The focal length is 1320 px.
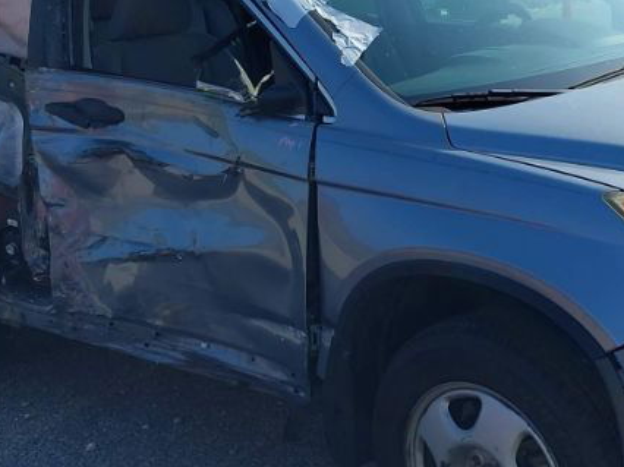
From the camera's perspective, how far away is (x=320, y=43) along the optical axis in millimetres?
3750

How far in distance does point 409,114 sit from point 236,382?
1.06m

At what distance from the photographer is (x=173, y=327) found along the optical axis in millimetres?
4218

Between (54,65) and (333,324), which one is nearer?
(333,324)

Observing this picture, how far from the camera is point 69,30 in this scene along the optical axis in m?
4.45

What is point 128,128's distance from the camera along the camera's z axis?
4.18 meters

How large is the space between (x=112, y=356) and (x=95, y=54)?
66.6 inches

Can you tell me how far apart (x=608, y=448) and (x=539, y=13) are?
1.77 m

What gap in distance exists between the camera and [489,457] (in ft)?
11.0

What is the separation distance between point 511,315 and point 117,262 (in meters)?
1.53

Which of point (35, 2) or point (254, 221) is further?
point (35, 2)

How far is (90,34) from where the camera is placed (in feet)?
14.5

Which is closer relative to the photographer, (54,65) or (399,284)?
(399,284)

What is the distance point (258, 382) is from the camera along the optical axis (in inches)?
157

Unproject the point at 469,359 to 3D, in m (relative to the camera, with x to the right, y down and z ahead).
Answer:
(0.39, 0.31, 3.26)

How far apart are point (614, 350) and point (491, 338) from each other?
37cm

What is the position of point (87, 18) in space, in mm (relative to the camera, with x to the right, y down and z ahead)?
(-735, -711, 4452)

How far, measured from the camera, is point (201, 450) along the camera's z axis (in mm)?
4705

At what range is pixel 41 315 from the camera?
4.70 meters

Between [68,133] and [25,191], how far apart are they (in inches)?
13.4

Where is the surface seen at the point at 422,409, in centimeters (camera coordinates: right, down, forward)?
(29, 47, 348)
